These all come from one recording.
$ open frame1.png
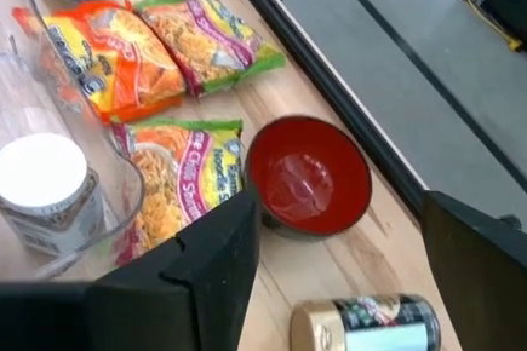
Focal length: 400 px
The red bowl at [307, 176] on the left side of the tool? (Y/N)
Y
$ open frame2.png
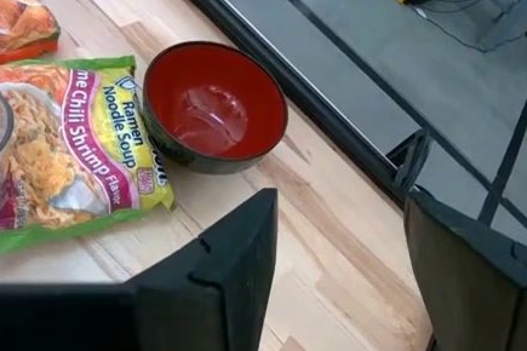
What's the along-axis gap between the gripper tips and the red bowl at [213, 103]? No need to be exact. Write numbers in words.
twenty-three centimetres
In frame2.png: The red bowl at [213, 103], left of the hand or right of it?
left
